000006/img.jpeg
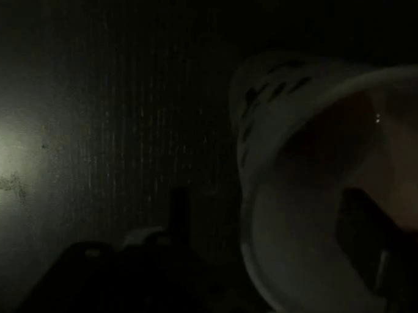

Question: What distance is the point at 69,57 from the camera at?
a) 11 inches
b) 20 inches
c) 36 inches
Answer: a

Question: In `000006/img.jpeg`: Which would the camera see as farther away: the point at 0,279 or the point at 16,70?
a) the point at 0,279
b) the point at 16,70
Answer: a

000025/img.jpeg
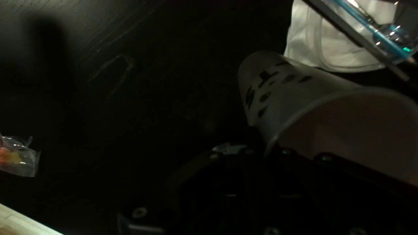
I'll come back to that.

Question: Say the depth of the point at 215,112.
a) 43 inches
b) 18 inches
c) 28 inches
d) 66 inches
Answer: b

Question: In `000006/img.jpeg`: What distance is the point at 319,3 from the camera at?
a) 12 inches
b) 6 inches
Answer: a

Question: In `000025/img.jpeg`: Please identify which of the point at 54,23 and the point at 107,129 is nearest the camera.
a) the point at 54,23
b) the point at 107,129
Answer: a

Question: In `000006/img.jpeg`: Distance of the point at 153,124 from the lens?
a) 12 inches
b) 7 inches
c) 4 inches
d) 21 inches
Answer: a

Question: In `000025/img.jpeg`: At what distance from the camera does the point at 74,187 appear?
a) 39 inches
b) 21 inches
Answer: b

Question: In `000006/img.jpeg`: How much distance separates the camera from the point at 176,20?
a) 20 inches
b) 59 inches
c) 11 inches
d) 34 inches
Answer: c

